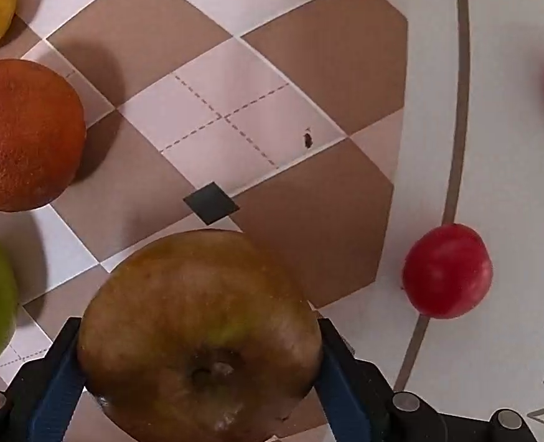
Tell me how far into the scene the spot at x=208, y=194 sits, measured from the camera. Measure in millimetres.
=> Estimated at 133 mm.
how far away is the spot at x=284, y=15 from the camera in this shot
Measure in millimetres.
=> 123 mm from the camera.
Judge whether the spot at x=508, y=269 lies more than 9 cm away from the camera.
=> yes
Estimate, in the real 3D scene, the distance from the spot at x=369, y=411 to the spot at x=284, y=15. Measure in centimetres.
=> Roughly 12.3 cm in a straight line.
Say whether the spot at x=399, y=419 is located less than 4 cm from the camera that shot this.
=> no
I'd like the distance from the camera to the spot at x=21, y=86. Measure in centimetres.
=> 9.2 cm or so.
